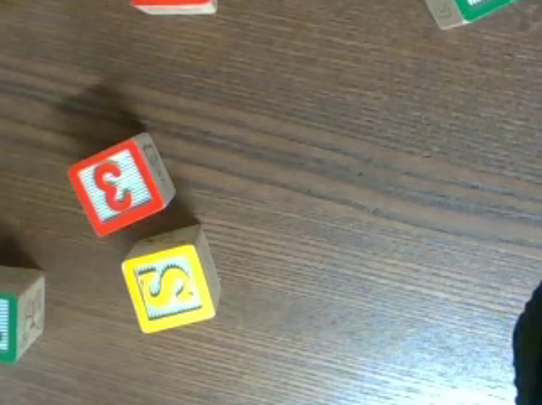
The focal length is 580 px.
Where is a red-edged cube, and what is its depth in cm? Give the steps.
Position in the image: (122, 181)
Endpoints: (106, 149), (139, 219)
Apparent size = √((139 - 106)² + (219 - 149)²) = 77 px
Physical size ≈ 3.0 cm
Depth = focal length × physical size / apparent size = 580 × 3.0 / 77 = 22.6 cm
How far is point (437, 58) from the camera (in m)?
0.235
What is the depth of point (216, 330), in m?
0.257
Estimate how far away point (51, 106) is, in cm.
25.7
